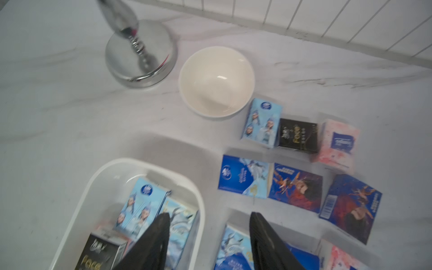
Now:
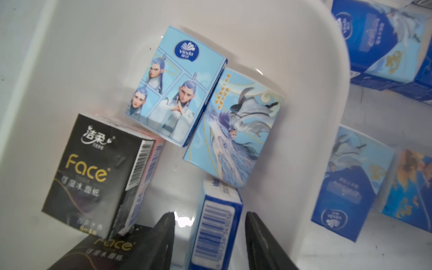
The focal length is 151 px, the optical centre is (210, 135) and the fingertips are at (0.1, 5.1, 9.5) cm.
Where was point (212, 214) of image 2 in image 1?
out of view
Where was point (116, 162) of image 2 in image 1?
[105, 259]
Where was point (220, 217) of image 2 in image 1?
out of view
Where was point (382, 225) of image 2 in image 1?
out of view
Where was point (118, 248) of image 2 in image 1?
out of view
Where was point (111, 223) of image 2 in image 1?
out of view
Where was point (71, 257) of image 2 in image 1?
out of view
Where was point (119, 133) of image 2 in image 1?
[108, 243]
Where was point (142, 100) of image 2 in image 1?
[123, 218]
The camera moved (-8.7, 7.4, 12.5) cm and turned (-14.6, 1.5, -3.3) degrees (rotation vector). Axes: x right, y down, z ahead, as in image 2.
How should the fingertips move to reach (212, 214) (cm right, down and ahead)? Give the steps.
In image 1: out of view, so can't triangulate
Depth ≈ 8.7 cm
Right of the camera ≈ 0.1 cm
Down from the camera ≈ 4.2 cm
Offset = (right, down, depth) − fingertips = (0.1, 4.2, 8.7) − (0.1, 5.1, 9.5) = (0.0, -0.9, -0.8) cm
Between the fingers? maybe
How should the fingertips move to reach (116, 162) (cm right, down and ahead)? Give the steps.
In image 1: (105, 259)
Lens distortion: small, but non-square pixels can throw off triangulation
Depth ≈ 10.0 cm
Right of the camera = (x − centre x) × depth / focal length = (116 − 210) × 10.0 / 151 = -6.2 cm
Down from the camera = (y − centre y) × depth / focal length = (162 − 135) × 10.0 / 151 = 1.8 cm
Offset = (right, down, depth) − fingertips = (-6.2, 1.8, 10.0) − (0.1, 5.1, 9.5) = (-6.3, -3.3, 0.5) cm
Between the fingers? no
